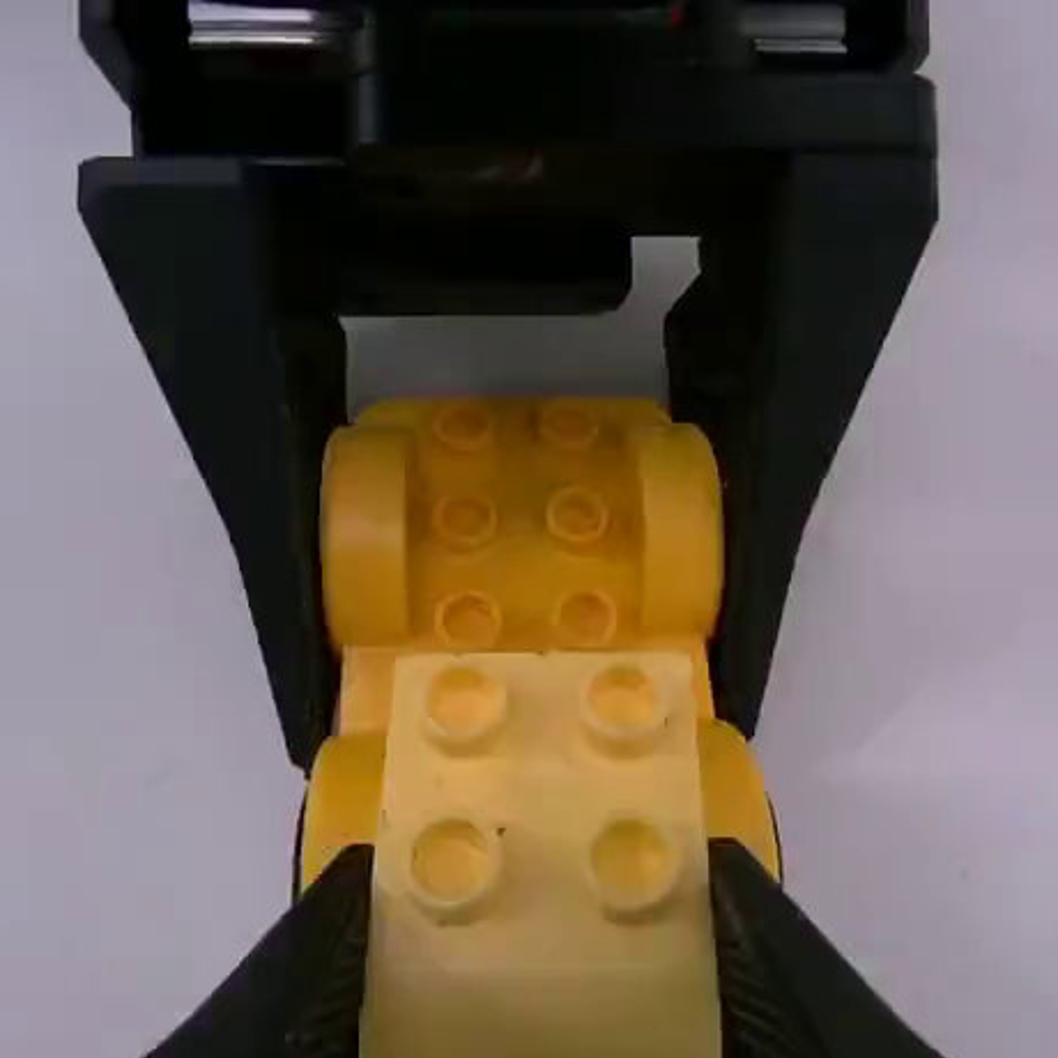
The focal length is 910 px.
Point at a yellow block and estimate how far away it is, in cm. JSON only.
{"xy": [539, 930], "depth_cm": 8.0}
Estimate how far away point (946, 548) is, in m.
0.161
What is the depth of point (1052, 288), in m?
0.189
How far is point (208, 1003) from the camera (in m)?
0.062
